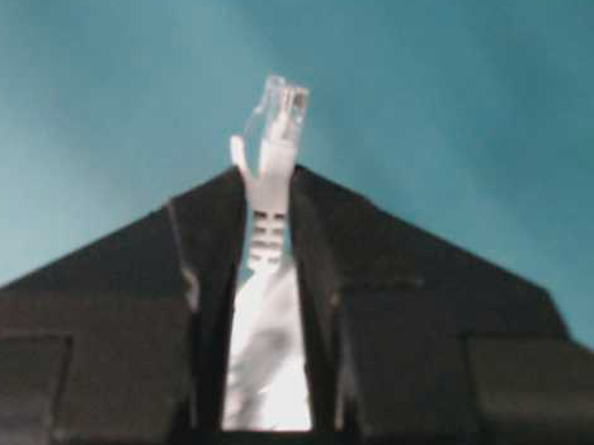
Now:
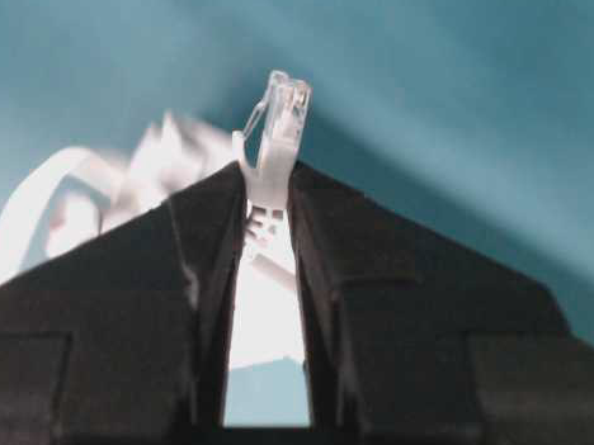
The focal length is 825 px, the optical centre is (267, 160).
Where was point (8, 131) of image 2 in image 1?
[78, 217]
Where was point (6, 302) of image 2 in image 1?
on the gripper
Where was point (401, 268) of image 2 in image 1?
on the gripper
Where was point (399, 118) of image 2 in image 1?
hidden
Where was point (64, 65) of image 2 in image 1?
[155, 167]
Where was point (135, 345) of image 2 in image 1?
on the gripper
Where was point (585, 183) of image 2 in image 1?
out of view
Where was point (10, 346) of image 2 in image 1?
on the gripper
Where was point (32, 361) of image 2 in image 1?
on the gripper
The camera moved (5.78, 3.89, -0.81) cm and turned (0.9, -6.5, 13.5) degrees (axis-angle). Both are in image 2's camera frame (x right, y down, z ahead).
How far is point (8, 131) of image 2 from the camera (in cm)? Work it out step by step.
Same point in image 1: (78, 217)
Lens distortion: small
Without the rotation = (78, 217) rotated by (-0.9, 6.5, -13.5) degrees = (193, 260)
Disparity in x = 193 − 8 = 185 px
Pixels from centre = 193 − 267 = -74 px
Depth = (focal length × move right − pixels from centre × move ahead) / disparity = (825 × 5.78 − (-74) × (-0.81)) / 185 = (4768.5 − 59.94) / 185 = 4708.56 / 185 = 25.5 cm
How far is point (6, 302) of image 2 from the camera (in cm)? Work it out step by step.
Same point in image 1: it moves with the camera, so can't triangulate
Depth by eye ≈ 8.3 cm
